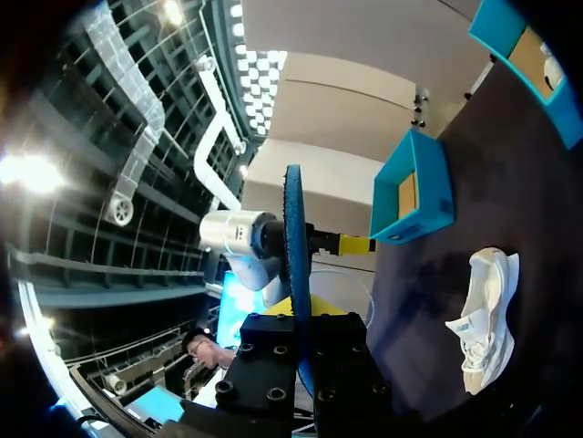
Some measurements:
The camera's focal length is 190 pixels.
Looking through the camera, the point at (296, 265) is about 0.09m away.
Looking through the camera, the point at (219, 69) is about 4.04m away.
In the real scene, the insole near (293, 237) and the point at (389, 298) are separated by 0.80m, point to point.
The camera is separated from the insole near (293, 237) by 0.09m.
The scene depth at the point at (389, 298) is 0.72m.
Given the point at (396, 108) and the point at (156, 249), the farther one from the lens is the point at (156, 249).
